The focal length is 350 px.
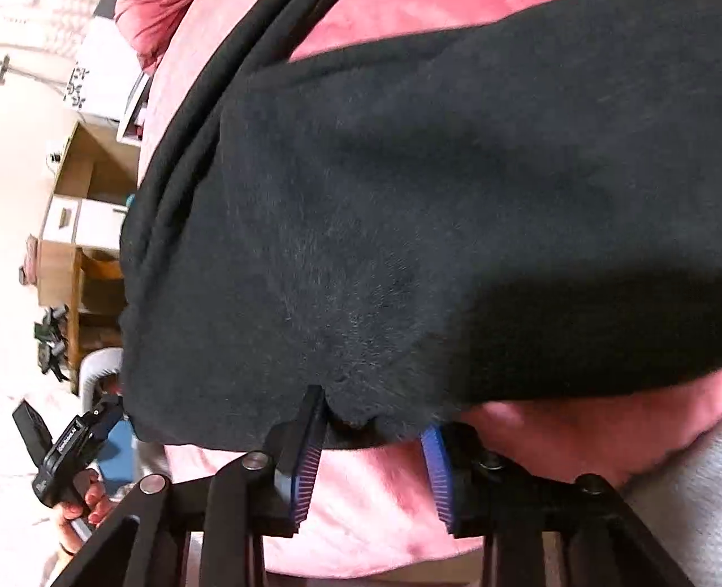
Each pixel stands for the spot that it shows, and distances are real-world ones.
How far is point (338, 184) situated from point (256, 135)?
0.227 ft

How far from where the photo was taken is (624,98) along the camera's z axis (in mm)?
70

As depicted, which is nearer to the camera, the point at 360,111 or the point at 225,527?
the point at 225,527

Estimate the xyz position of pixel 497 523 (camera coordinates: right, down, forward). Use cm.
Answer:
(2.7, 4.6, 5.4)

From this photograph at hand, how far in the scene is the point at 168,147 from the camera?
0.765 feet

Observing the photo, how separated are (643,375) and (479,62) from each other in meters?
0.116

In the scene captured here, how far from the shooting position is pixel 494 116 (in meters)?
0.098

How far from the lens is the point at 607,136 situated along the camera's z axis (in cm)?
7.6

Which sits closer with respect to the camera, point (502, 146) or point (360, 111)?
point (502, 146)

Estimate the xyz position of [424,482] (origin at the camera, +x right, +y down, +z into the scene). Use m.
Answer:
(0.022, 0.066, 0.107)

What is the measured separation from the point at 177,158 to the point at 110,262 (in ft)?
4.394

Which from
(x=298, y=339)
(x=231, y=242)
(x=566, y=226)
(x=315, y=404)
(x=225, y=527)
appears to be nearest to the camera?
(x=225, y=527)

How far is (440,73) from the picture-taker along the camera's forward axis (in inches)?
4.32

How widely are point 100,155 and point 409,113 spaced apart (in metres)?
2.389

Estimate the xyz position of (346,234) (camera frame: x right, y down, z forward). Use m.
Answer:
(-0.006, -0.023, 0.134)

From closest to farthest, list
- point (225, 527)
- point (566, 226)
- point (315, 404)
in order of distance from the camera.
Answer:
point (225, 527)
point (566, 226)
point (315, 404)

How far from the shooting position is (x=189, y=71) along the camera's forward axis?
0.391 metres

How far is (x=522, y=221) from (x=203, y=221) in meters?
0.205

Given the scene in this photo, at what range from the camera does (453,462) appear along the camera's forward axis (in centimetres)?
7.6

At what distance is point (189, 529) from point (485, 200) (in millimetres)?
124

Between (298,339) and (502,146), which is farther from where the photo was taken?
(298,339)

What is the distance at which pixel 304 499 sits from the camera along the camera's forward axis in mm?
73

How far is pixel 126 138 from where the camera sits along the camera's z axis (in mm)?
1380
